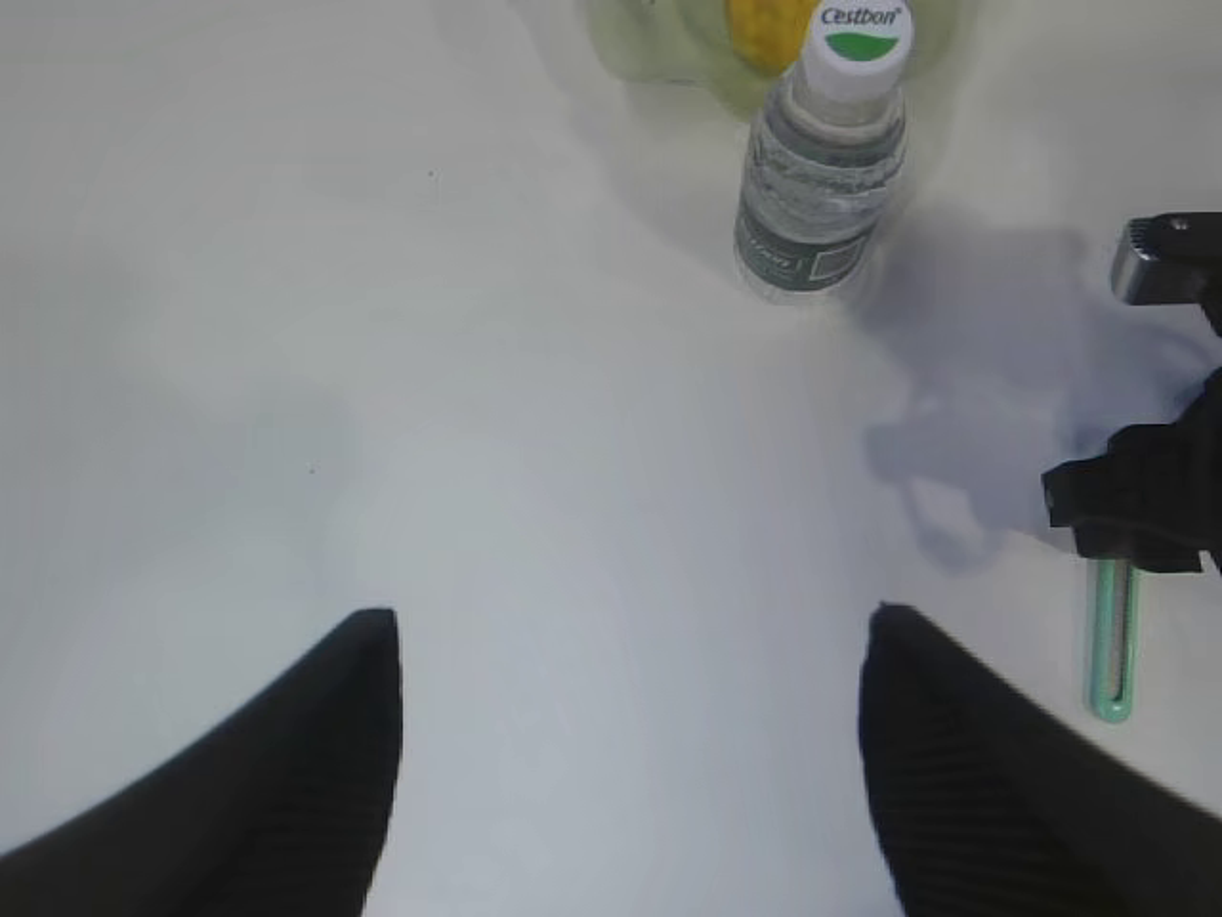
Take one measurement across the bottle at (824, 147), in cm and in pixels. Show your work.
Physical size ≈ 5.6 cm
Edges: (750, 133), (900, 163)
Size in pixels = √((900 - 750)² + (163 - 133)²) = 153 px
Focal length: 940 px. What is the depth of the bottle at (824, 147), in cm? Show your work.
Depth = focal length · physical size / size in pixels = 940 · 5.6 / 153 = 34.4 cm
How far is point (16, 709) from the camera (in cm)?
44.5
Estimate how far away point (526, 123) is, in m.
0.490
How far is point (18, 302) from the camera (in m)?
0.490
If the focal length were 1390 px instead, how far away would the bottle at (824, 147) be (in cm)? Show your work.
Depth = focal length · physical size / size in pixels = 1390 · 5.6 / 153 = 50.9 cm
